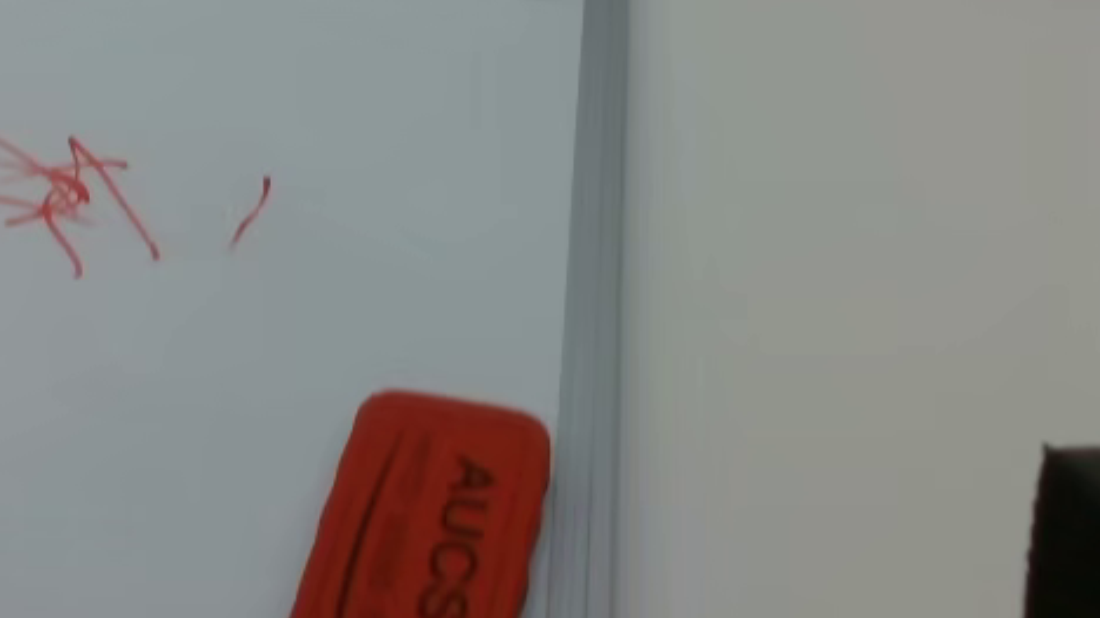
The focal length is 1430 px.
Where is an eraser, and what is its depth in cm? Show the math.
Location: (412, 567)
Opposite edges: (312, 554), (524, 596)
Apparent size = √((524 - 312)² + (596 - 554)²) = 216 px
Real size ≈ 5.8 cm
Distance = focal length · real size / apparent size = 1430 · 5.8 / 216 = 38.4 cm
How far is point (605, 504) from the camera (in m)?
0.412
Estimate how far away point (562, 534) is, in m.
0.403
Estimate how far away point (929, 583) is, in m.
0.398
